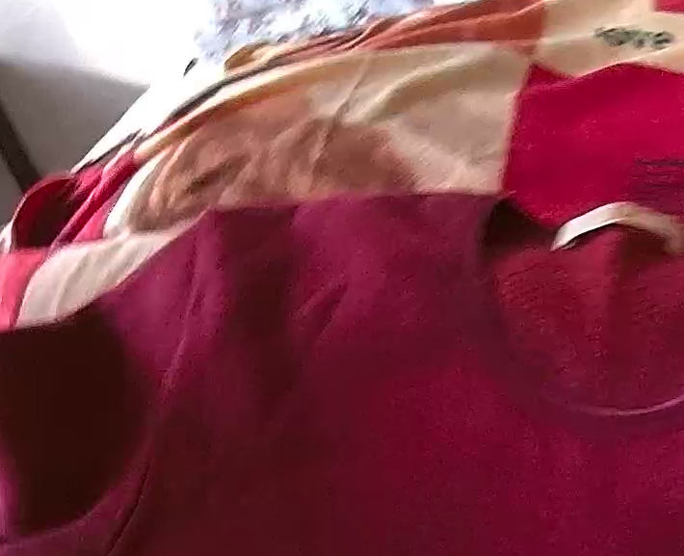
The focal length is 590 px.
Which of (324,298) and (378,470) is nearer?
(378,470)

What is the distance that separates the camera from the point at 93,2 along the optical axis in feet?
4.146

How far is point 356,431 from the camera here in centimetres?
17.6

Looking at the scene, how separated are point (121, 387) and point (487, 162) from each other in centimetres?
21.2

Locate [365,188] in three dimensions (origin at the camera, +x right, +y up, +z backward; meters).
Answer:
(0.011, 0.048, -0.322)

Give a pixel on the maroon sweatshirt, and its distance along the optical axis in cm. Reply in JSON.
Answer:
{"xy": [542, 504], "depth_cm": 14.0}

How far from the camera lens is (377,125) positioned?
1.098 ft

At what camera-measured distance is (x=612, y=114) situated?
30.7cm

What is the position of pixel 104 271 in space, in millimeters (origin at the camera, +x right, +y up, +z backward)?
(-124, 9, -293)

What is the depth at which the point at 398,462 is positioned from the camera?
16.5 cm

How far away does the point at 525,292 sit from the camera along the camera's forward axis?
175 mm

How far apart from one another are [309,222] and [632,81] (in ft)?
0.726

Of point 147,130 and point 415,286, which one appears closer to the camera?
point 415,286

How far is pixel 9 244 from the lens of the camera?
19.15 inches

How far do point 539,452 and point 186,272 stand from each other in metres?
0.151

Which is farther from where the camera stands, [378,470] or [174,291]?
[174,291]

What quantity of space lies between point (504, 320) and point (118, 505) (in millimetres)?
152

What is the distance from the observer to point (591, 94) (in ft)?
1.050
